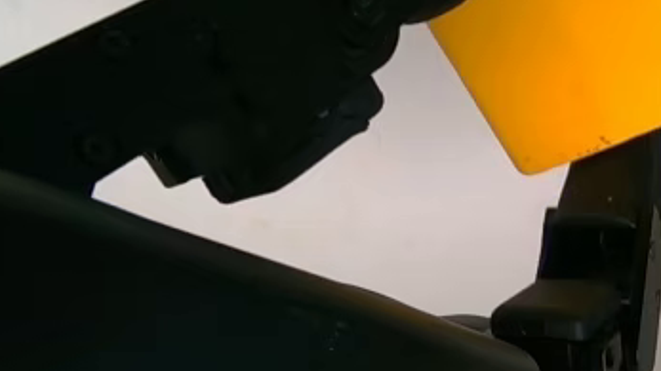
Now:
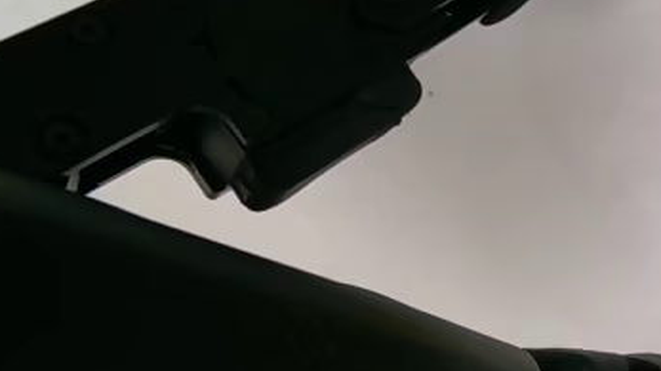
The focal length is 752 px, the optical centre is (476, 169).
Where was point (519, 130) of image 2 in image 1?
[411, 60]
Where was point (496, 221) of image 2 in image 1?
[410, 132]
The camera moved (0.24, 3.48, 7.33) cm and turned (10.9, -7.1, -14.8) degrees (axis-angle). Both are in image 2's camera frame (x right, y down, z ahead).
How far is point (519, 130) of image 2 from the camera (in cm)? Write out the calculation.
Match in image 1: (411, 60)
Lens distortion: small
Corrected for the turn = (411, 60) rotated by (-10.9, 7.1, 14.8) degrees = (515, 202)
Disparity in y = 202 - 130 = 72 px
Pixels from centre = 202 - 169 = 33 px
Depth = (focal length * move down - pixels from centre * move ahead) / disparity = (752 * 3.48 - 33 * 7.33) / 72 = (2616.96 - 241.89) / 72 = 2375.07 / 72 = 33.0 cm
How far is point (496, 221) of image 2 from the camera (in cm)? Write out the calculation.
Match in image 1: (410, 132)
Lens distortion: small
Corrected for the turn = (410, 132) rotated by (-10.9, 7.1, 14.8) degrees = (496, 271)
Disparity in y = 271 - 221 = 50 px
Pixels from centre = 271 - 169 = 102 px
Depth = (focal length * move down - pixels from centre * move ahead) / disparity = (752 * 3.48 - 102 * 7.33) / 50 = (2616.96 - 747.66) / 50 = 1869.3 / 50 = 37.4 cm
